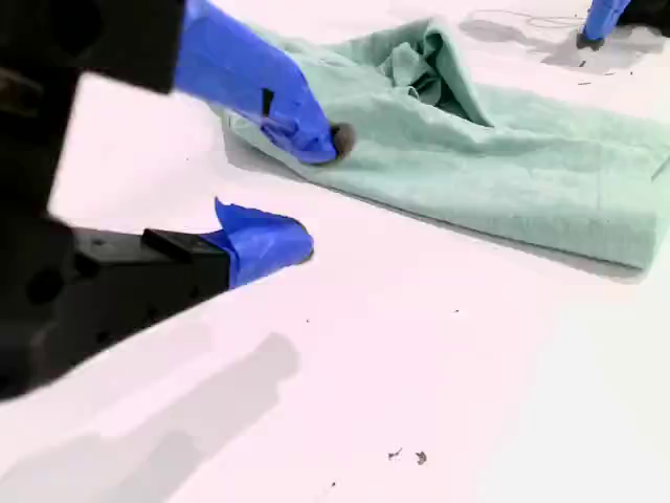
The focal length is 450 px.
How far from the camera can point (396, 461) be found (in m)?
0.125

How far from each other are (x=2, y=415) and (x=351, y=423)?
0.327 ft

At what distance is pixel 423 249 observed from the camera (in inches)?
7.70

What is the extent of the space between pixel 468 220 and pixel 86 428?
0.161 meters

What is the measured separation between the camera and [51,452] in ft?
0.410

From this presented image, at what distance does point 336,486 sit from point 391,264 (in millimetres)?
93

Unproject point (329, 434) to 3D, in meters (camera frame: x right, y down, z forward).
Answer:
(-0.008, 0.061, 0.131)

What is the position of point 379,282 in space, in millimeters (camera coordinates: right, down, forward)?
(8, 18, 179)

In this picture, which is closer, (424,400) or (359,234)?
(424,400)

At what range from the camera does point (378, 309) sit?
168mm

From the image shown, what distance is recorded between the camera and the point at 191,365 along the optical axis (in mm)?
148

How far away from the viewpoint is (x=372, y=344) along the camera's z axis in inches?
6.14

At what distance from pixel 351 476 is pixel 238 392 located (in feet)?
0.143

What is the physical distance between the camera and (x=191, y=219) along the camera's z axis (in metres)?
0.208

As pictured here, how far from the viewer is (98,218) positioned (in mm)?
206

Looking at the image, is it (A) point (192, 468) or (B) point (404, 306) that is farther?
(B) point (404, 306)

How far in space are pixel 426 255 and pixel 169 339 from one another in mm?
105

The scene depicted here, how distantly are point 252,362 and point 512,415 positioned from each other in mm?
83

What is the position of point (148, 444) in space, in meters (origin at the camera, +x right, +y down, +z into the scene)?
(-0.058, 0.061, 0.127)

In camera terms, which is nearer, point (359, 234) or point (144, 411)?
point (144, 411)

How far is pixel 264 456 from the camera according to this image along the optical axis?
12.6 centimetres
